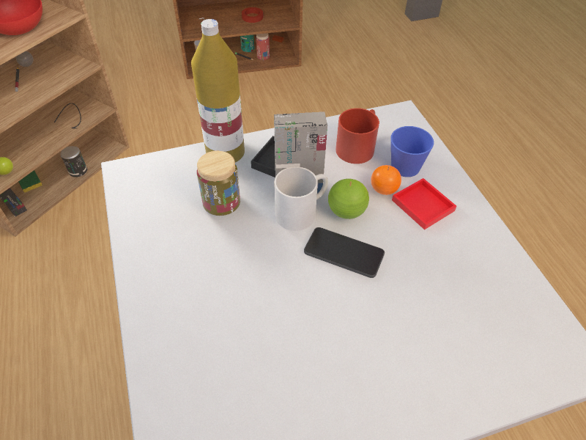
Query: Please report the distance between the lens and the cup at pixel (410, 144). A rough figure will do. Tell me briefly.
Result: It's 113 cm away.
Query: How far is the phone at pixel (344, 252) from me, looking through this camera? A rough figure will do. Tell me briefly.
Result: Depth: 97 cm.
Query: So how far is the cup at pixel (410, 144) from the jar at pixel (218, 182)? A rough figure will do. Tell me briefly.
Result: 44 cm
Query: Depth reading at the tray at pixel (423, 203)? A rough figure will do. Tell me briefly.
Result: The tray at pixel (423, 203) sits about 106 cm away.
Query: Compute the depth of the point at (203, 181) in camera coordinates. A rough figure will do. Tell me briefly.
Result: Maybe 97 cm.
